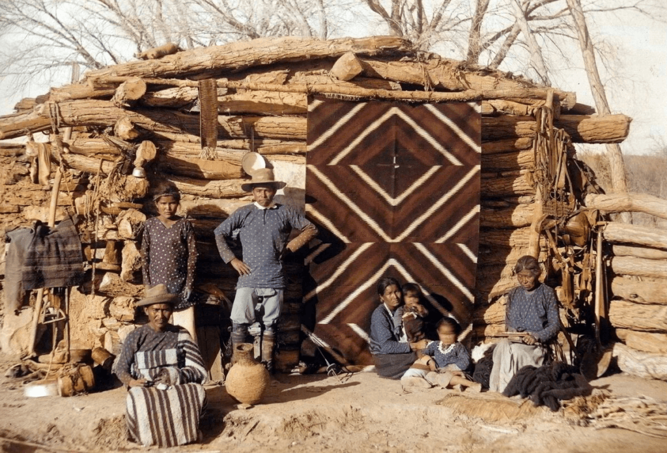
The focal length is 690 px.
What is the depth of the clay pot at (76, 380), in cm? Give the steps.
Edge pixels: (57, 385), (94, 376)
Physical size: about 35.9 cm
Apparent size = sqrt((94 - 57)^2 + (385 - 376)^2) = 38 px
Depth = focal length * physical size / apparent size = 690 * 35.9 / 38 = 651.9 cm
